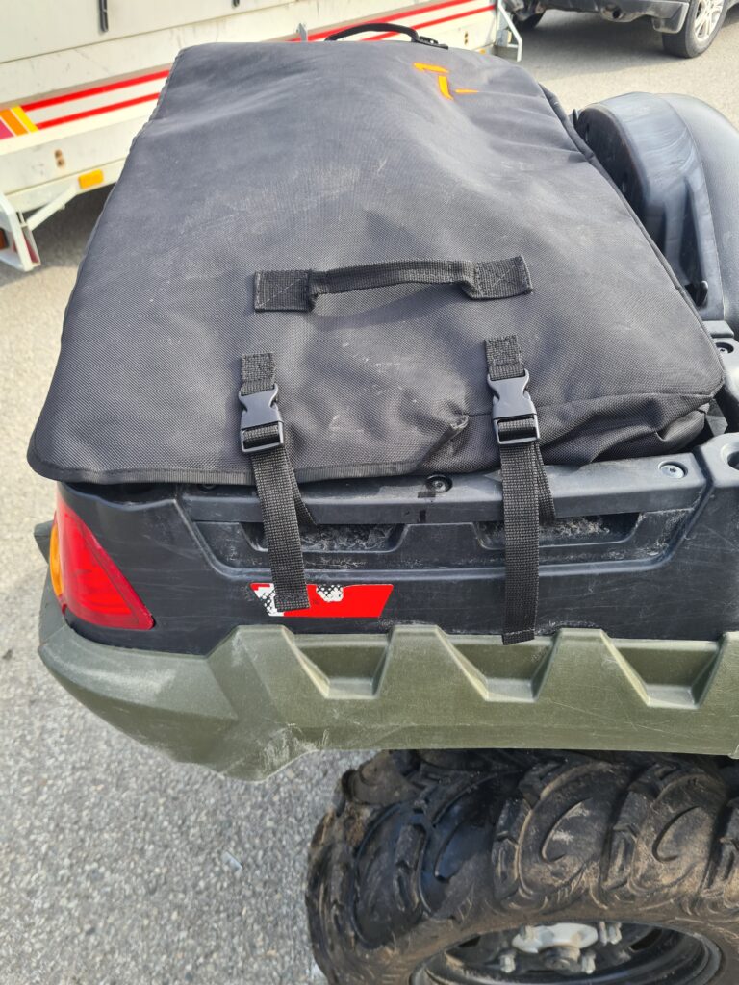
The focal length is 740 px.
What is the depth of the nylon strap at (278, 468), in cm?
54.4
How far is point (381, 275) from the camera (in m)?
0.57
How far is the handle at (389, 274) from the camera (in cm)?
58.8
